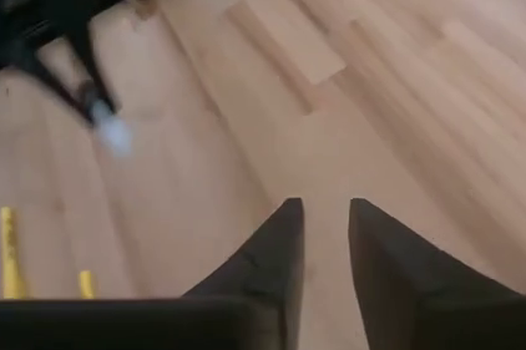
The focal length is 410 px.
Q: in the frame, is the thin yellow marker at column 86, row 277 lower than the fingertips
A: yes
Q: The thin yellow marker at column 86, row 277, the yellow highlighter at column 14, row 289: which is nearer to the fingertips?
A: the thin yellow marker
